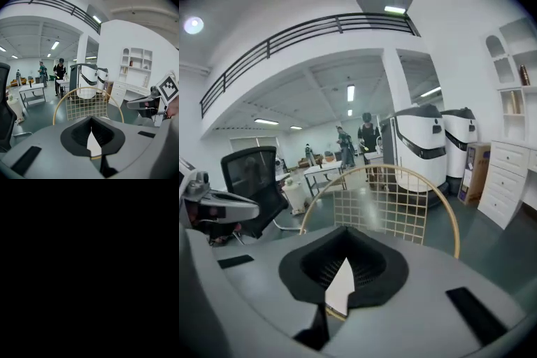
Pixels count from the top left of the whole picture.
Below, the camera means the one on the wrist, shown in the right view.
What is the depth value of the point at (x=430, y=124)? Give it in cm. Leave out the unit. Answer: 81.5
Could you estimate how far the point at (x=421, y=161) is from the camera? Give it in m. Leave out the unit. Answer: 0.919
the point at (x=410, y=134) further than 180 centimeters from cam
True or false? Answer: false
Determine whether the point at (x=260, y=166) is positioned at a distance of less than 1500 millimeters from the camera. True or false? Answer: true
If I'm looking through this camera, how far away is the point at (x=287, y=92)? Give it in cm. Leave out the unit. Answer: 201.1
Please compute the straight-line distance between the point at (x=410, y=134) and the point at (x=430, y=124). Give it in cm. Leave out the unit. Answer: 21.7
